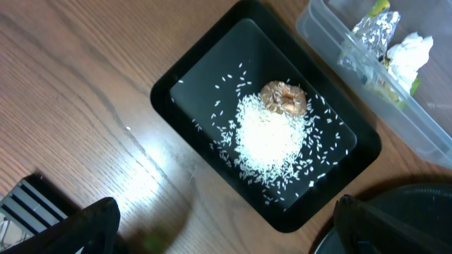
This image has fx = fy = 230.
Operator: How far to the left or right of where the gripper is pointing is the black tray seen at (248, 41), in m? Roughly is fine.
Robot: right: 0.03
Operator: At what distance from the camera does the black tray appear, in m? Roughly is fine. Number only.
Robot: 0.32
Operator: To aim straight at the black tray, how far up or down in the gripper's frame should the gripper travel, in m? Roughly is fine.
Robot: up: 0.04
